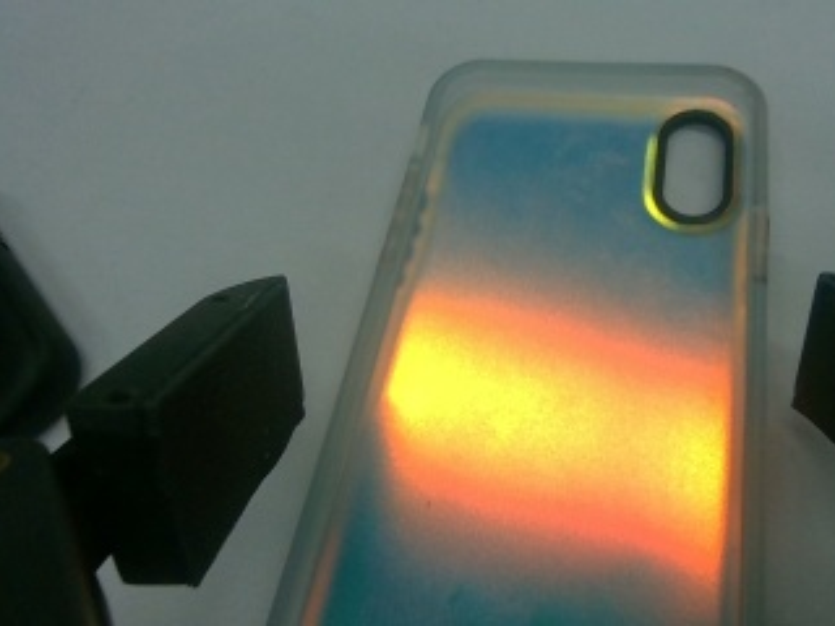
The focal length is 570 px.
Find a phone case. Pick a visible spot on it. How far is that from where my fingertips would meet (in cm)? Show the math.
Where the fingertips would meet: at (552, 356), depth ~ 11.2 cm
Phone case: at (533, 496), depth ~ 9.7 cm
Ahead = object depth - fingertip depth = 9.7 - 11.2 = -1.5 cm
Right of the fingertips ~ -0.4 cm
Down from the fingertips ~ 2.3 cm
Straight-line distance = sqrt(ahead**2 + right**2 + down**2) = sqrt((-1.5)**2 + (-0.4)**2 + 2.3**2) = 2.8 cm
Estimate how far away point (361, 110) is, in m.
0.142
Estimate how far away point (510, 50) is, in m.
0.145
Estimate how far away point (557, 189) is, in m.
0.124
